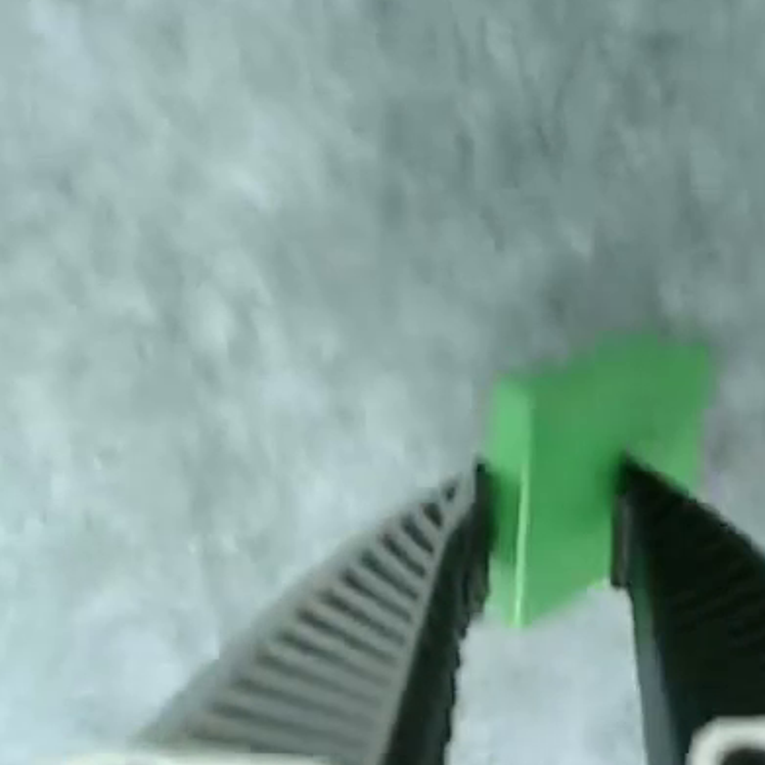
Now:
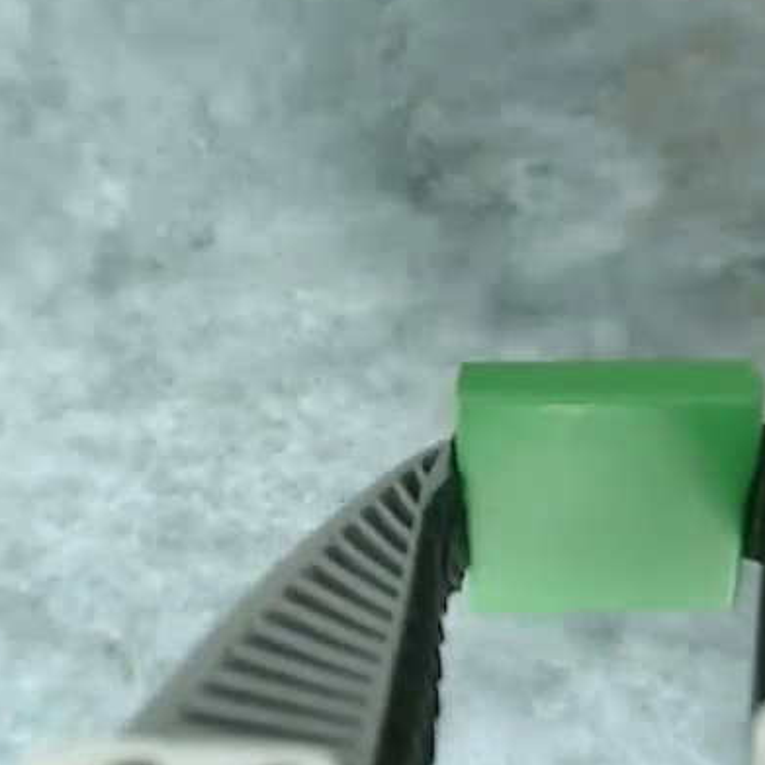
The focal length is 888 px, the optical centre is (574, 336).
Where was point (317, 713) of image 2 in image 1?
on the gripper
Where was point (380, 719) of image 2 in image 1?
on the gripper
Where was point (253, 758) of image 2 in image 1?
on the gripper
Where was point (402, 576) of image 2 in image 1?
on the gripper
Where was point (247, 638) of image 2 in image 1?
on the gripper
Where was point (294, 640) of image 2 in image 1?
on the gripper
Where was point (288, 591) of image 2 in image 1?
on the gripper
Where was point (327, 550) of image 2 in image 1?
on the gripper
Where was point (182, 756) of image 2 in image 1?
on the gripper
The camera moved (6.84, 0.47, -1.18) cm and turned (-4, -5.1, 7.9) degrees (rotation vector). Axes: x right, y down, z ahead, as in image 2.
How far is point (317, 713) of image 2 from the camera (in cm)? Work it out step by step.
Match in image 1: it moves with the camera, so can't triangulate
Depth by eye ≈ 8.0 cm
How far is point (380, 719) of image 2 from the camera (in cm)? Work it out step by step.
Match in image 1: it moves with the camera, so can't triangulate
Depth by eye ≈ 7.9 cm
